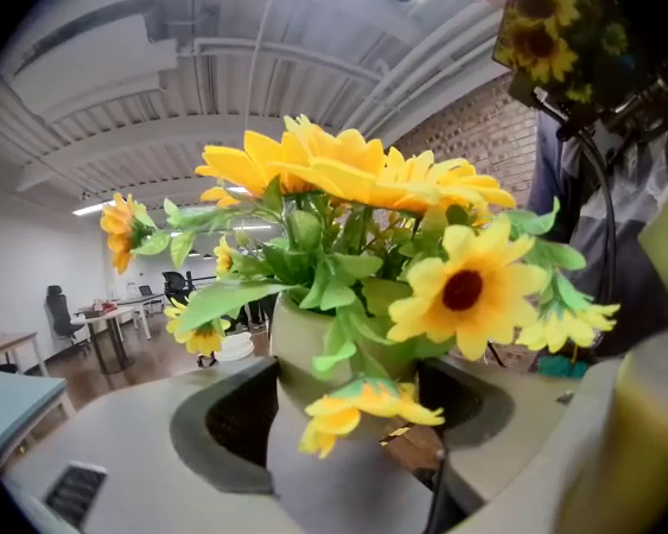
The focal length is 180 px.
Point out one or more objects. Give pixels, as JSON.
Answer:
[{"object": "pot", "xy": [331, 495]}]

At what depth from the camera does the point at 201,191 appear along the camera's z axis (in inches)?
113.26

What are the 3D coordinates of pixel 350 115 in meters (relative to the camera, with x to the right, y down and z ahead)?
(0.187, -1.962, 1.903)

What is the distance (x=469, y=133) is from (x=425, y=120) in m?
0.509

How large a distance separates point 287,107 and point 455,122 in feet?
5.919

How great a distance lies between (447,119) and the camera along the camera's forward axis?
1.097 meters

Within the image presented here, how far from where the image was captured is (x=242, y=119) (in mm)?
1647

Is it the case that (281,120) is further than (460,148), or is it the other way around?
(281,120)

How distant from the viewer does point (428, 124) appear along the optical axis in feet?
4.182

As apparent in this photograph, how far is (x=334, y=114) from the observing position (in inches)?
73.70

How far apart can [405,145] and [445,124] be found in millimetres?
503

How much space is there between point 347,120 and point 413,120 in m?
0.999

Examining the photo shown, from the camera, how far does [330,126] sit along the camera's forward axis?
2107 millimetres

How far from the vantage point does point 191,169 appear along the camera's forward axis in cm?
248.4

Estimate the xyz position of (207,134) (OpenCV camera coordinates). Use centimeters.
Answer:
(-143.7, -147.4, 150.9)

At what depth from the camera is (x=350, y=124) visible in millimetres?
1581
